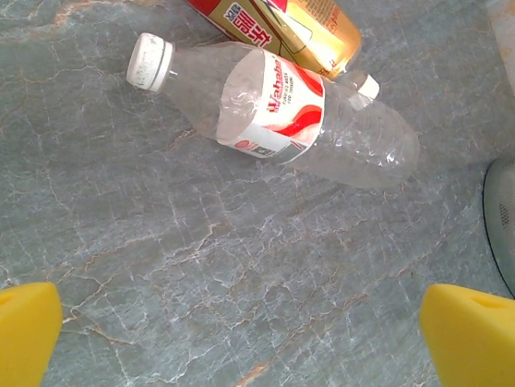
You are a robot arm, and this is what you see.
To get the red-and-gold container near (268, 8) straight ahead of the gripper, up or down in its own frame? up
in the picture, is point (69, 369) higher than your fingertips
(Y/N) N
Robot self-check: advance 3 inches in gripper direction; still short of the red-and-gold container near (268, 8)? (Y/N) Y
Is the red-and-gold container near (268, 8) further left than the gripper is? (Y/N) N
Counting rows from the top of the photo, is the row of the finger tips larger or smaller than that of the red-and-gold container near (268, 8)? larger
